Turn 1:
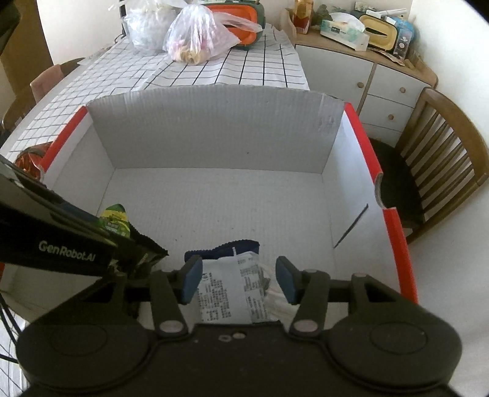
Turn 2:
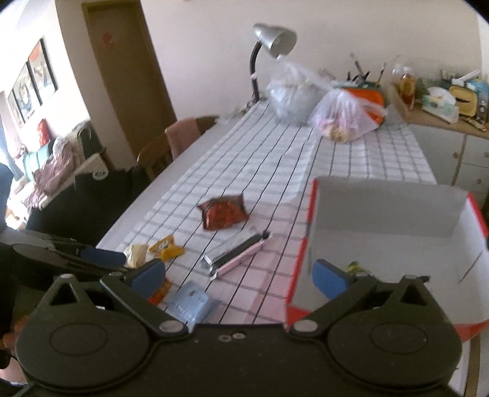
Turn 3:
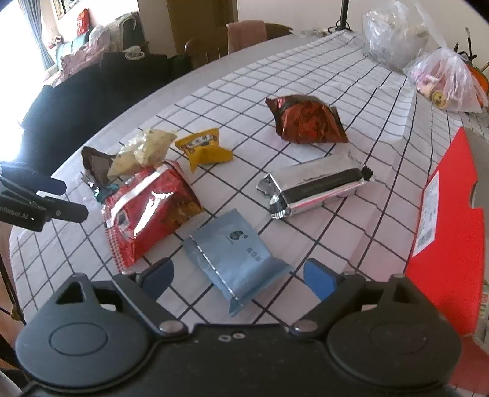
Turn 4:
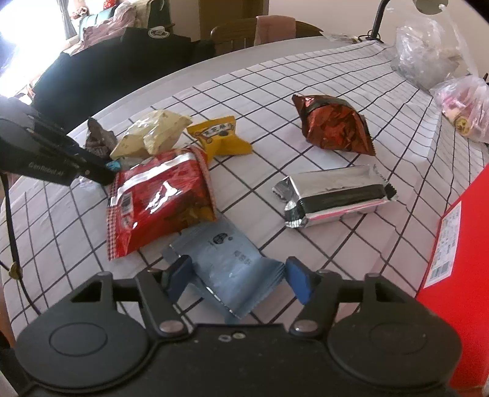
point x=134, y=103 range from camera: 30.9 cm
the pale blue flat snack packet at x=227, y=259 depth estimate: 13.9 cm
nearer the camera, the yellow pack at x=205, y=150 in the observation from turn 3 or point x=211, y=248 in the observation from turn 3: point x=211, y=248 in the observation from turn 3
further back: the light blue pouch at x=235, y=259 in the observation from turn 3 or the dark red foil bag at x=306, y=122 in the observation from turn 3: the dark red foil bag
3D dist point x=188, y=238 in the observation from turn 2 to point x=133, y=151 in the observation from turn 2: 215.0 cm
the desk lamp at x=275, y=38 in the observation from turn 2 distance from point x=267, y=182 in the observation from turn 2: 55.3 cm
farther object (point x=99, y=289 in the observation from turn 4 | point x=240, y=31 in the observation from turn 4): point x=240, y=31 in the observation from turn 4
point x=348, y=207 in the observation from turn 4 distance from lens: 18.2 cm
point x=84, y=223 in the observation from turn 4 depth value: 19.0 cm
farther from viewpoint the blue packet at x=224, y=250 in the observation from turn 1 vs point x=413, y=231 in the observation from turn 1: point x=413, y=231 in the observation from turn 1
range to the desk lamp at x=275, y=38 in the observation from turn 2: 63.5 cm
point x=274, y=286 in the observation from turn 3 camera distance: 17.8 cm
